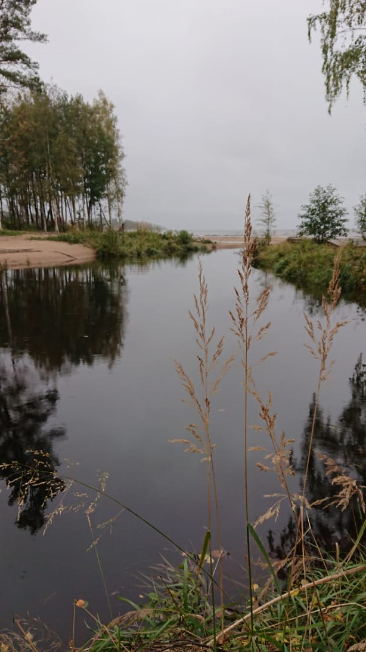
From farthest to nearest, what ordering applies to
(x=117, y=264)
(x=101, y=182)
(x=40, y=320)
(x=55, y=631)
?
(x=101, y=182) > (x=117, y=264) > (x=40, y=320) > (x=55, y=631)

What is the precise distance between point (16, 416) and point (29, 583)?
7.51ft

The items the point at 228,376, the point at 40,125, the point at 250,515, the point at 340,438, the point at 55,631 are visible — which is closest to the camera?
the point at 55,631

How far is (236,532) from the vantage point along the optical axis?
2541 millimetres

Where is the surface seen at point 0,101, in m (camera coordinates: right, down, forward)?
(-15.10, -18.67, 32.10)

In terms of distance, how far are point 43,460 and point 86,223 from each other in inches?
1615

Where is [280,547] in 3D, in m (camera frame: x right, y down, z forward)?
(0.60, 1.36, 2.37)

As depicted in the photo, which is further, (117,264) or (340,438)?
(117,264)

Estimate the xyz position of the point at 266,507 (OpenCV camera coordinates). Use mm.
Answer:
(599, 1291, 2762)

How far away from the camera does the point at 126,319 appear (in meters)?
8.79

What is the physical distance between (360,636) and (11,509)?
90.4 inches

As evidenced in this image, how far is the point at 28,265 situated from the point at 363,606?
20446 millimetres

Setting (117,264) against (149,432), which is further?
(117,264)

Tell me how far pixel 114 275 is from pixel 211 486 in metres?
14.5

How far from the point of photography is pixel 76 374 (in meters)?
5.43

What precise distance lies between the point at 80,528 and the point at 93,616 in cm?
72

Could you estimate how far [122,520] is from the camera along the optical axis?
2.65 meters

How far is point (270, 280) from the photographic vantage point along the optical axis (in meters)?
17.2

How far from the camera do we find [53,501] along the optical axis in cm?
284

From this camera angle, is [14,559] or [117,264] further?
[117,264]

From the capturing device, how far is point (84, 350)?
6.46 m

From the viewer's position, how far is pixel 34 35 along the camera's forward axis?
19.4 meters

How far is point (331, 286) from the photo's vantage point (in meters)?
1.46
